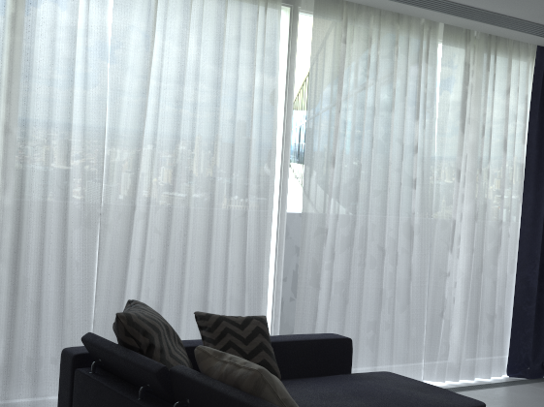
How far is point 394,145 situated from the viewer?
5.81m

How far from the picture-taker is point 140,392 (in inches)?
136

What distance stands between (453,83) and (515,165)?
0.88 meters

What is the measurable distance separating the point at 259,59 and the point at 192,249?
4.01 feet

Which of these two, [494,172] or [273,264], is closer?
[273,264]

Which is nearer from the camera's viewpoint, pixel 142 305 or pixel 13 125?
pixel 142 305

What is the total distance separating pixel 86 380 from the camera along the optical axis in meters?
3.86

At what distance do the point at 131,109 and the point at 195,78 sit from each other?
1.42 ft

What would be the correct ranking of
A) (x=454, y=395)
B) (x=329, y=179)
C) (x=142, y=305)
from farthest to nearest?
(x=329, y=179) → (x=454, y=395) → (x=142, y=305)

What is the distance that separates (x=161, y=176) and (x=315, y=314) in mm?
1336

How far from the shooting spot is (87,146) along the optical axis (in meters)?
4.69

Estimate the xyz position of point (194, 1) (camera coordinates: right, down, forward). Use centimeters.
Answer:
(-45, -118, 502)

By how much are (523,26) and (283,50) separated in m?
1.70

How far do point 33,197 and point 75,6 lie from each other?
1029 millimetres

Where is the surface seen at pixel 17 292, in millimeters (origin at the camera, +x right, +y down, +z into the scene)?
(-1302, 455, 4500)

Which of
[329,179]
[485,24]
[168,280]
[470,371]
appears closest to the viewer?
[168,280]

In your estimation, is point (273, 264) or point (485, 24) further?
point (485, 24)

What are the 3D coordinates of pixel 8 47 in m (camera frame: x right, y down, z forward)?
(-1.35, -0.80, 4.48)

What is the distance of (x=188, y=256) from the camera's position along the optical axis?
5057 mm

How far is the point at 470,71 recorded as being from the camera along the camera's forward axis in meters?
6.12

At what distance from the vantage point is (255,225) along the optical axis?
5.27 meters

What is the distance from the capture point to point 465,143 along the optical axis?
612 cm

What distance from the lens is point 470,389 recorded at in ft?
19.6
